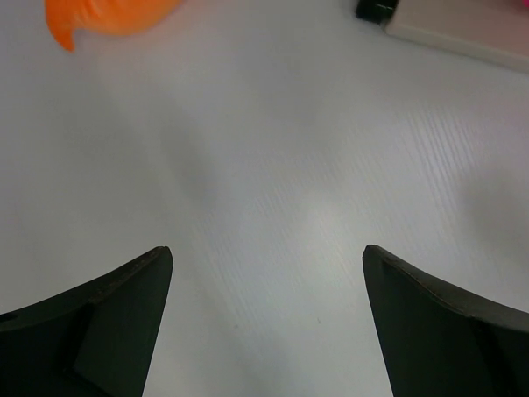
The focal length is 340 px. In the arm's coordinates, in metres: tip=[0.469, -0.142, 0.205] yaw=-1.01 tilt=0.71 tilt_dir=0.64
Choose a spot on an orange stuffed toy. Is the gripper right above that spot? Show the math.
Orange stuffed toy: pixel (106, 17)
Going straight down, the gripper lands at: (281, 200)
Offset right in the picture: about -0.136 m
Offset up in the picture: about 0.153 m
Picture right, in the arm's axes = (cos(yaw), sin(yaw)) = (cos(-1.01), sin(-1.01)) = (0.532, -0.847)
Picture up, in the arm's axes = (-sin(yaw), cos(yaw)) = (0.847, 0.532)
Move = offset right * picture right + offset up * picture up = -0.136 * (0.532, -0.847) + 0.153 * (0.847, 0.532) = (0.057, 0.197) m
Goal = tip + move = (0.469, -0.142) + (0.057, 0.197) = (0.526, 0.055) m
Distance to move = sqrt(0.057^2 + 0.197^2) = 0.205 m
Lined up (within 0.02 m)? 0.205 >= 0.02, so no
